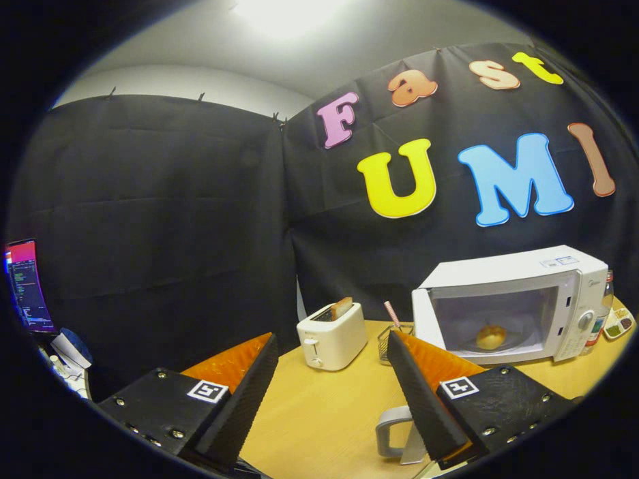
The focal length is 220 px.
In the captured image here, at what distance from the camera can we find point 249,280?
2.953 ft

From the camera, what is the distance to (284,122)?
1182mm

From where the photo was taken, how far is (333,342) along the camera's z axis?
0.458 meters

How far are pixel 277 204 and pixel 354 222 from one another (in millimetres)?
408

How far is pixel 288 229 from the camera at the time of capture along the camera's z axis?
109.3cm

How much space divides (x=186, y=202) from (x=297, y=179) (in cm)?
55.9

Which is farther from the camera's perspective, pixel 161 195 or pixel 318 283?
pixel 318 283

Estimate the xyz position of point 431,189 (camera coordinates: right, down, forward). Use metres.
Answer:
(0.373, -0.197, 0.670)

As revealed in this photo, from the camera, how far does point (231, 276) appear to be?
84.7 centimetres

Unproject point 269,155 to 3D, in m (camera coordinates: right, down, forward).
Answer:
(-0.268, -0.504, 1.077)

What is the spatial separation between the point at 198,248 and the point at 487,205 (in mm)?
1024

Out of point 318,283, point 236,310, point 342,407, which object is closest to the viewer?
point 342,407

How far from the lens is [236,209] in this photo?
915 mm

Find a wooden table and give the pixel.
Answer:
(327, 415)

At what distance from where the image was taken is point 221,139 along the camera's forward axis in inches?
35.16

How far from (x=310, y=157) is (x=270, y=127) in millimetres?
368

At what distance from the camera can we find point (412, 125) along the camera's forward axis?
69.3 centimetres

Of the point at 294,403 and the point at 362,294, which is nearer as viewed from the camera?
the point at 294,403
